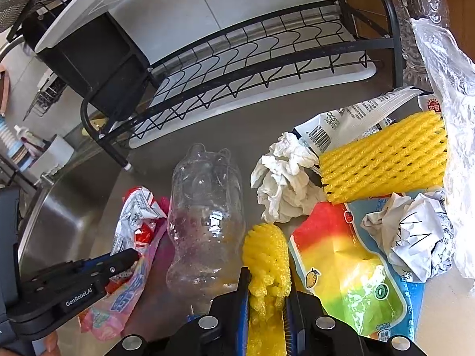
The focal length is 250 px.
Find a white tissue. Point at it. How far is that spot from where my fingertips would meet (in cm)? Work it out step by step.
Where the fingertips would meet: pixel (265, 283), depth ~ 12.9 cm
White tissue: pixel (287, 195), depth ~ 19.6 cm
Ahead = object depth - fingertip depth = 19.6 - 12.9 = 6.7 cm
Right of the fingertips ~ 1.8 cm
Down from the fingertips ~ -5.2 cm
Straight-line distance = sqrt(ahead**2 + right**2 + down**2) = sqrt(6.7**2 + 1.8**2 + (-5.2)**2) = 8.7 cm
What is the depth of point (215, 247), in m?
0.165
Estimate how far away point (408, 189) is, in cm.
12.9
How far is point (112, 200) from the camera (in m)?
0.331
